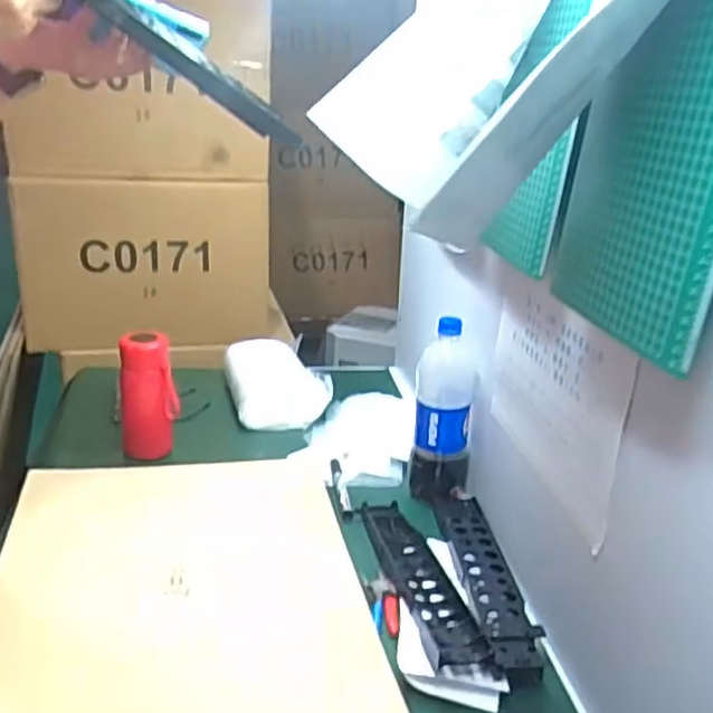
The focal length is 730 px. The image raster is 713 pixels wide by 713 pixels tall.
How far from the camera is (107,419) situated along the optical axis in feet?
3.778

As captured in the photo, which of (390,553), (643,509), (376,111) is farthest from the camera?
(390,553)

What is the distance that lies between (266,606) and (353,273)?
66.73 inches

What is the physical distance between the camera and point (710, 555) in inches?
19.96

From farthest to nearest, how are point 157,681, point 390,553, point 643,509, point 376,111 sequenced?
point 390,553 > point 376,111 > point 157,681 > point 643,509

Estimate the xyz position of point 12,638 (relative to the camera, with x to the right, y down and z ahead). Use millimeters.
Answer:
(-318, 261, 673)

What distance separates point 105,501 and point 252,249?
28.21 inches

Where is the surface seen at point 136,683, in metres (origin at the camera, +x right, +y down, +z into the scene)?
(-0.197, 0.293, 0.653)

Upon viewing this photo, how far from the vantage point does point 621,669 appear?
62.6 centimetres

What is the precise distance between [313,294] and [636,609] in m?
1.885

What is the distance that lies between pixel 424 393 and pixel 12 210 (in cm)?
86.2

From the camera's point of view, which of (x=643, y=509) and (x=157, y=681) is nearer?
(x=643, y=509)

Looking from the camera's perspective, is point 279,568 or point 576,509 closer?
point 576,509

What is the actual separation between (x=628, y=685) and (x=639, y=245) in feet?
1.209

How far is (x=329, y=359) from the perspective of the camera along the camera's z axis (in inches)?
75.92

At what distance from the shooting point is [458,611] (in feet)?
2.470

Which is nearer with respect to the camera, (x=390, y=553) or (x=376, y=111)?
(x=376, y=111)

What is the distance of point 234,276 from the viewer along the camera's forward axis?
57.89 inches

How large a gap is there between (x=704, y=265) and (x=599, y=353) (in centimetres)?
19.4

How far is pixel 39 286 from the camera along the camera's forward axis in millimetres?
1393

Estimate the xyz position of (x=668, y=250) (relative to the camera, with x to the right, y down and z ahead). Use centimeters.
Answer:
(21.5, -7.3, 50.2)

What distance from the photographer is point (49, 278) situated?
1387mm

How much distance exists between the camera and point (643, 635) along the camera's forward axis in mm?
590
